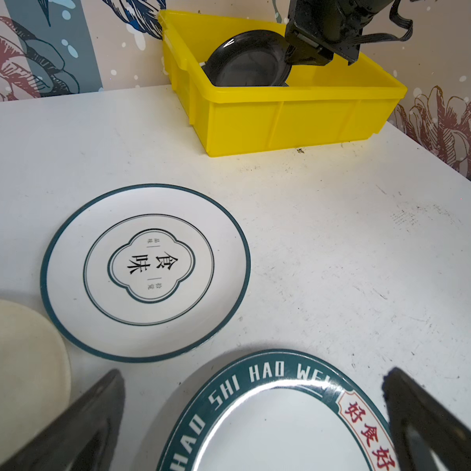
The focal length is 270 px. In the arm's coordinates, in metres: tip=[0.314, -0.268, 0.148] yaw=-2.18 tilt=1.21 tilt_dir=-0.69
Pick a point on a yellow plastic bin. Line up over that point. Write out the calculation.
Yellow plastic bin: pixel (337, 102)
Where the gripper would land: (212, 434)
Gap right in the picture ~ 0.143 m
Gap up in the picture ~ 0.374 m
Picture right, in the arm's axes = (cos(yaw), sin(yaw)) = (cos(-2.18), sin(-2.18)) = (-0.572, -0.820)
Picture up, in the arm's axes = (-sin(yaw), cos(yaw)) = (0.820, -0.572)
Move = gap right * picture right + gap up * picture up = 0.143 * (-0.572, -0.820) + 0.374 * (0.820, -0.572) = (0.225, -0.331) m
Goal = tip + move = (0.314, -0.268) + (0.225, -0.331) = (0.539, -0.599) m
Distance to move = sqrt(0.225**2 + (-0.331)**2) = 0.400 m
Lined up already (within 0.02 m)? 0.400 >= 0.02, so no
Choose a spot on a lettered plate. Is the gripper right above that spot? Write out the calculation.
Lettered plate: pixel (146, 270)
Where the gripper would land: (212, 434)
Gap right in the picture ~ -0.075 m
Gap up in the picture ~ 0.118 m
Picture right, in the arm's axes = (cos(yaw), sin(yaw)) = (cos(-2.18), sin(-2.18)) = (-0.572, -0.820)
Picture up, in the arm's axes = (-sin(yaw), cos(yaw)) = (0.820, -0.572)
Move = gap right * picture right + gap up * picture up = -0.075 * (-0.572, -0.820) + 0.118 * (0.820, -0.572) = (0.140, -0.006) m
Goal = tip + move = (0.314, -0.268) + (0.140, -0.006) = (0.454, -0.274) m
Distance to move = sqrt(0.140**2 + (-0.006)**2) = 0.140 m
Lined up (within 0.02 m)? 0.140 >= 0.02, so no
